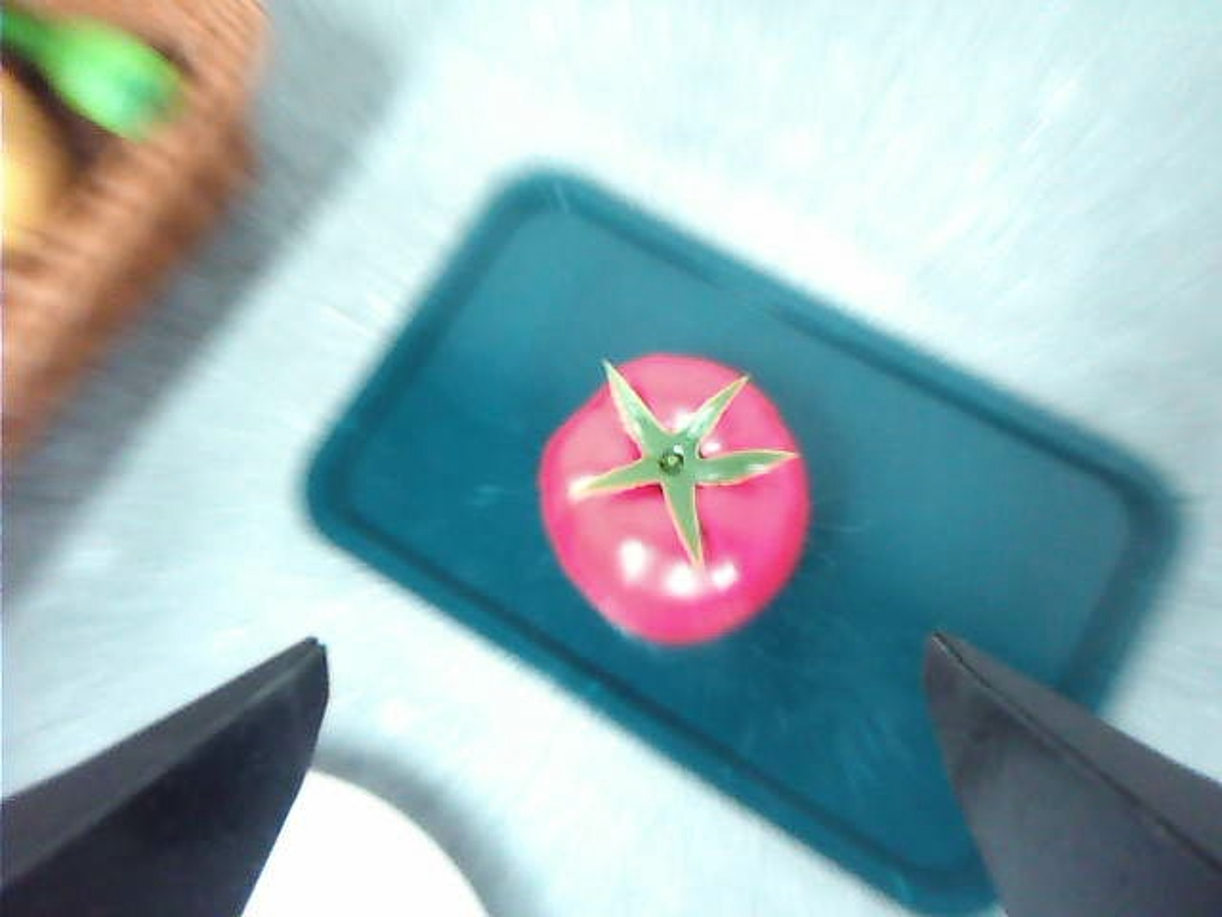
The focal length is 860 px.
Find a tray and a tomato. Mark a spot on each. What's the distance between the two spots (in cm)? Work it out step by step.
Tray: at (955, 575), depth ≈ 27.9 cm
Tomato: at (673, 497), depth ≈ 22.1 cm
Difference across the image ≈ 9.8 cm
Depth difference = 27.9 - 22.1 = 5.8 cm
Total distance = √(difference across the image² + depth difference²) = √(9.8² + 5.8²) = 11.4 cm
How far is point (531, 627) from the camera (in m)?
0.283
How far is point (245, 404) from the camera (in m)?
0.316
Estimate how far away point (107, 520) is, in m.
0.309
